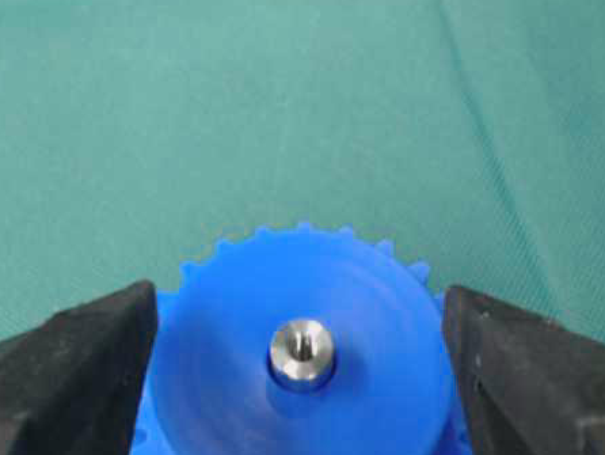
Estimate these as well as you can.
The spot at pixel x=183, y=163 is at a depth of 25.0 cm.
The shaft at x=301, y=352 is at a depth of 16.4 cm.
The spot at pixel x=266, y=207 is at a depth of 24.2 cm.
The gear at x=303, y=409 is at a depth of 16.5 cm.
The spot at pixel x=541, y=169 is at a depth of 24.7 cm.
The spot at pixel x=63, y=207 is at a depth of 24.3 cm.
